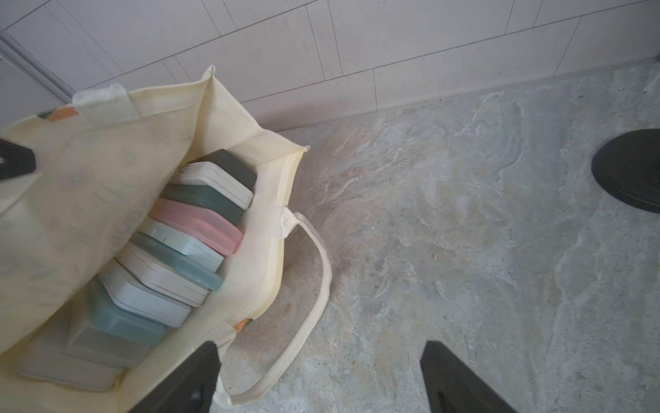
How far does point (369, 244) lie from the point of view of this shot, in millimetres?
353 mm
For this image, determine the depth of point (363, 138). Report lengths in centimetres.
46.9 cm
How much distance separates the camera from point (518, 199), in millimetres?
318 mm
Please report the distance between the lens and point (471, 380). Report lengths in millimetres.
69 mm
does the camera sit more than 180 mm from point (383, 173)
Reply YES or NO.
YES
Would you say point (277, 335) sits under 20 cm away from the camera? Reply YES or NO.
NO
